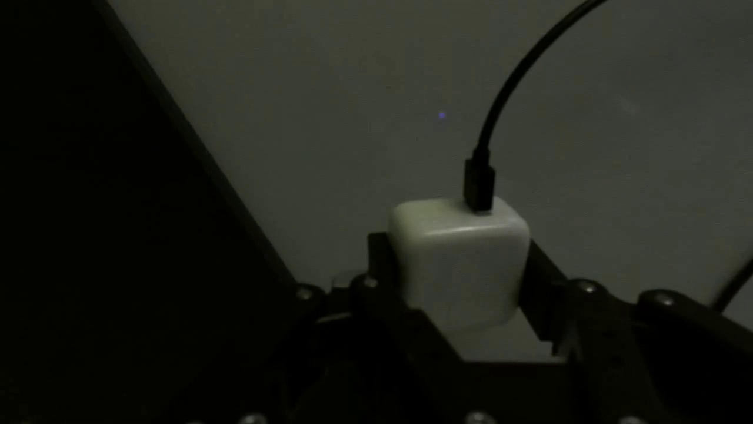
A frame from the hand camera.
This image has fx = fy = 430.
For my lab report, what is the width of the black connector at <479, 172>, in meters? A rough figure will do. Probably around 0.01 meters.
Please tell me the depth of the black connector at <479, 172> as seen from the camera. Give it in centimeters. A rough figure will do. Maybe 14 centimeters.
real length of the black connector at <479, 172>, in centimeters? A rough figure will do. I'd say 2 centimeters.
